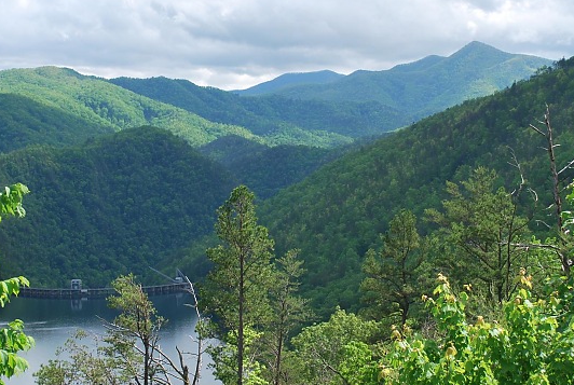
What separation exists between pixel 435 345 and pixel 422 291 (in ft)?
68.8

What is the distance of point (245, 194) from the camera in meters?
22.0

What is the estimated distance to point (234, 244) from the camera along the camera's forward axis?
868 inches

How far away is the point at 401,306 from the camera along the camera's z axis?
29.6 metres

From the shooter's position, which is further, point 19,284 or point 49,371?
point 49,371

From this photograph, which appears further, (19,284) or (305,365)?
(305,365)

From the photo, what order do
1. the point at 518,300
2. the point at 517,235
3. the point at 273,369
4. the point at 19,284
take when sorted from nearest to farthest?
1. the point at 19,284
2. the point at 518,300
3. the point at 517,235
4. the point at 273,369

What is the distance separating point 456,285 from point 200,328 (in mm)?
8800

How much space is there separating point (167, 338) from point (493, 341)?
71304 mm

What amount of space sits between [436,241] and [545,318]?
991 inches

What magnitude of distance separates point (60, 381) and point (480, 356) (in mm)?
24981

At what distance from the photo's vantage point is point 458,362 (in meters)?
7.11

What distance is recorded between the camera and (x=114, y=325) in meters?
21.6

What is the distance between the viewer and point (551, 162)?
10.7 meters

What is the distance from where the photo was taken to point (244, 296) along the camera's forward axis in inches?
901

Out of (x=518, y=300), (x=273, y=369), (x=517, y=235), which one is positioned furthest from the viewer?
(x=273, y=369)

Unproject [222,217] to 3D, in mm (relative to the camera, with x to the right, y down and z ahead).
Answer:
(-2143, 829, 21939)

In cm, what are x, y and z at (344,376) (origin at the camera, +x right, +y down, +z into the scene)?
(191, 611, 2192)

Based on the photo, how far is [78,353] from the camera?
28.0 meters

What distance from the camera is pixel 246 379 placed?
22196 mm

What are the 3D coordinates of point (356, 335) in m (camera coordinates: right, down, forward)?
(2.96, 6.12, 28.24)

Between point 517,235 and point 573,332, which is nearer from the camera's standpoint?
point 573,332

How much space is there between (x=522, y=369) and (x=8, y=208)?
5.36m
